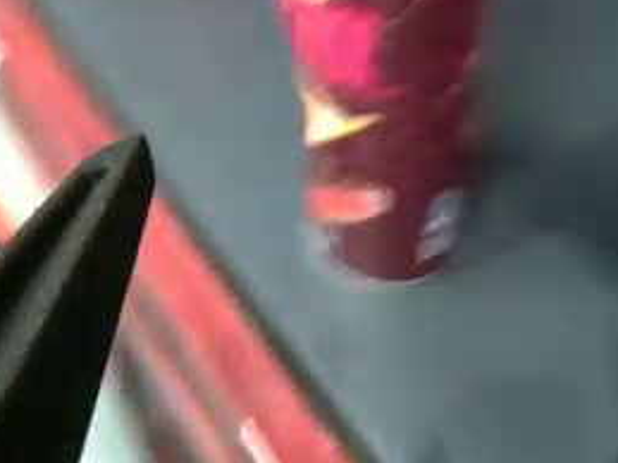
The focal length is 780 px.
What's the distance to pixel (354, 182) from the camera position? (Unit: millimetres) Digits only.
273
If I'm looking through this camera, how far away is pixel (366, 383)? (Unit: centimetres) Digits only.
29.3
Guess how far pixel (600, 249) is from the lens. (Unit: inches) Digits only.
12.6
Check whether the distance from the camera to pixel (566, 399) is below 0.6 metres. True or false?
True.
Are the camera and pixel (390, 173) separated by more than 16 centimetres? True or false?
True.
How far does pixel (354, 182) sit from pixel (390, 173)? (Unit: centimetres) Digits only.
1.4
